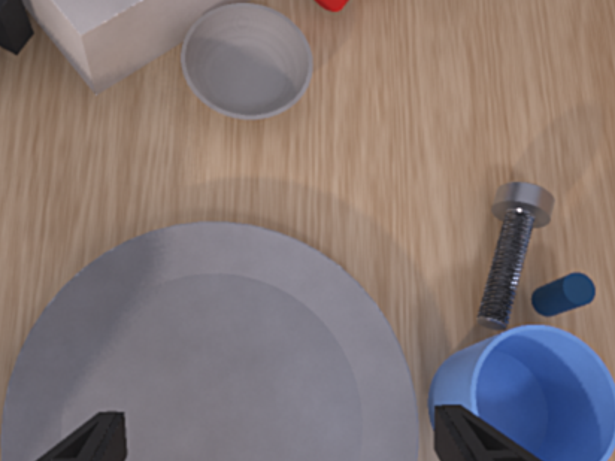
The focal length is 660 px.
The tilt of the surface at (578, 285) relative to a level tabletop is 0 deg.
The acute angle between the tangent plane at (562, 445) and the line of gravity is 2 deg.
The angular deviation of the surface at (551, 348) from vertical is 1 deg.
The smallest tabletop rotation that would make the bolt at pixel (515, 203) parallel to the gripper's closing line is 68 deg.
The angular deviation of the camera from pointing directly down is 21 deg.
